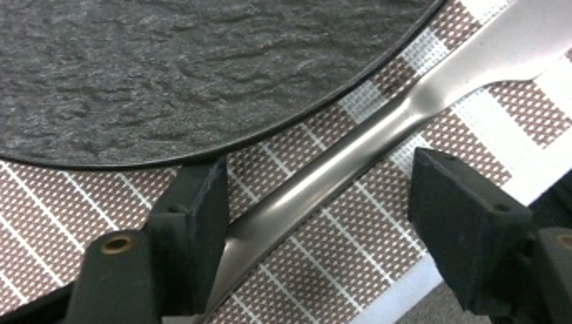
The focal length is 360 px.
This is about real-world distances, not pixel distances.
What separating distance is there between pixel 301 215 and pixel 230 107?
38 mm

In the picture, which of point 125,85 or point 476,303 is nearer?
point 476,303

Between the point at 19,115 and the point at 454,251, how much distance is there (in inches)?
4.31

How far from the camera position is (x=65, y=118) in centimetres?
9.3

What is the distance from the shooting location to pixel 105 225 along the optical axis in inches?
4.48

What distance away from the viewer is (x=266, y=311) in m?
0.113

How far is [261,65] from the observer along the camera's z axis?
0.296ft

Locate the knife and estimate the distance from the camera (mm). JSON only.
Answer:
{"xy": [369, 138], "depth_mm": 104}

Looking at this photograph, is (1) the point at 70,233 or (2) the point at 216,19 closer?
(2) the point at 216,19

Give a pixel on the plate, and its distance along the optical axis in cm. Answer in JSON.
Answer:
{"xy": [172, 42], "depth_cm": 9.4}

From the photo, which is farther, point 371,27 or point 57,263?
point 57,263

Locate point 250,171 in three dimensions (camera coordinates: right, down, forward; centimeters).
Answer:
(-1.1, 0.3, 11.0)

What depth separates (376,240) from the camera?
0.110 metres

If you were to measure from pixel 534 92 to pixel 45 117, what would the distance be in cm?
13.6

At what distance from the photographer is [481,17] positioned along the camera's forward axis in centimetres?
10.4

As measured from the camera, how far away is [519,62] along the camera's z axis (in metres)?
0.103

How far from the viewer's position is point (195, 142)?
89 millimetres

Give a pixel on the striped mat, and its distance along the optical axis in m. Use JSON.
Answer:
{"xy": [330, 281], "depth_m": 0.112}

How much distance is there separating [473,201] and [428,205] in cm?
1.6

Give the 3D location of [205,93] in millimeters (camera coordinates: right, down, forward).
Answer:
(-20, -17, 91)
